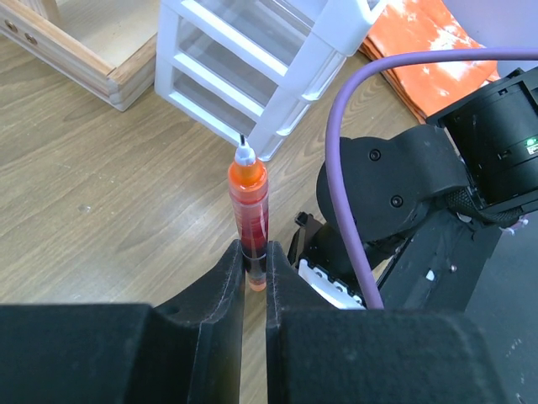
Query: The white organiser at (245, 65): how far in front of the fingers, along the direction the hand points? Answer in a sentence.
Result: In the gripper's forward direction, the gap from the tips to the white organiser at (245, 65) measures 235 mm.
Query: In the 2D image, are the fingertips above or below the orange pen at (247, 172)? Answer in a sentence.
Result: The fingertips appear below the orange pen at (247, 172) in the 2D image.
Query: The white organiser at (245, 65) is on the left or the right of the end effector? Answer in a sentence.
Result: To reach the white organiser at (245, 65), the hand has to go left.
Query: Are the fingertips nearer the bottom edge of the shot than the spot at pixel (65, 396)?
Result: No.
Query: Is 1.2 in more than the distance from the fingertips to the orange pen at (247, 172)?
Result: No.
